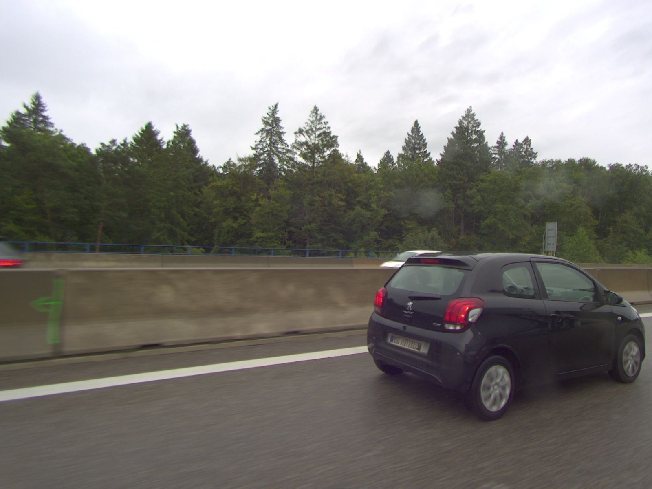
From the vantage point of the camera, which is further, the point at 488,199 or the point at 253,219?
the point at 488,199

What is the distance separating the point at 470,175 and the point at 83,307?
78864mm

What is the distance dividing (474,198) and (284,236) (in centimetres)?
3282

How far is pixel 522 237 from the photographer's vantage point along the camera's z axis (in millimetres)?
76428

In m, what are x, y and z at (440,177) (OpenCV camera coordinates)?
(22.95, -12.78, 79.03)

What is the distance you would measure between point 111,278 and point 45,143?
39064 millimetres

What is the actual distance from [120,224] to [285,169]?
33051 millimetres

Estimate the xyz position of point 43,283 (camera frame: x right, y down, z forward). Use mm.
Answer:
(-3400, 453, 5025)

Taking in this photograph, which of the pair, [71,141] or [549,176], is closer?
[71,141]

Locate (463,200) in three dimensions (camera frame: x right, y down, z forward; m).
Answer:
(26.52, -8.14, 75.64)

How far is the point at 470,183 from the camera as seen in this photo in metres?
74.6

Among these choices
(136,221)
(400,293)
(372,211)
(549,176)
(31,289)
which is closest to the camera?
(400,293)

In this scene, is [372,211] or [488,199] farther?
[488,199]

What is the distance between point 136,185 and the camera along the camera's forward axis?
4241 centimetres

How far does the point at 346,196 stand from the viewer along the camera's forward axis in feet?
228

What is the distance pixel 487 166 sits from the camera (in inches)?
3044

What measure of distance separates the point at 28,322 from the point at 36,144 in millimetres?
37907

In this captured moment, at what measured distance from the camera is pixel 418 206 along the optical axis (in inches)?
2831

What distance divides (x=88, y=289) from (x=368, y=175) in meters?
52.7

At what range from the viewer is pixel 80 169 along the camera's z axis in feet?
143

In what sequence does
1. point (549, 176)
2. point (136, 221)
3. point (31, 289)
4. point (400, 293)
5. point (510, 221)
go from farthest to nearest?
point (549, 176) > point (510, 221) > point (136, 221) > point (31, 289) > point (400, 293)

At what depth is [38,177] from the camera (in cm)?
3522

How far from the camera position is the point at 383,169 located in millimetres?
68383
